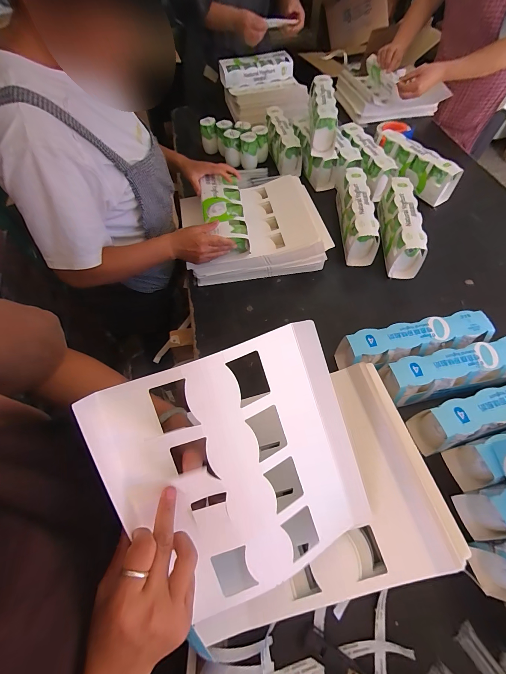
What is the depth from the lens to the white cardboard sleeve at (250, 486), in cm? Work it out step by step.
Edges: (118, 518), (347, 435)
Actual size across the line of sight ≈ 26.7 cm
Size in the image = √((347 - 118)² + (518 - 435)²) = 244 px
Focal length ≈ 290 px
Depth = focal length × actual size / size in the image = 290 × 26.7 / 244 = 31.7 cm
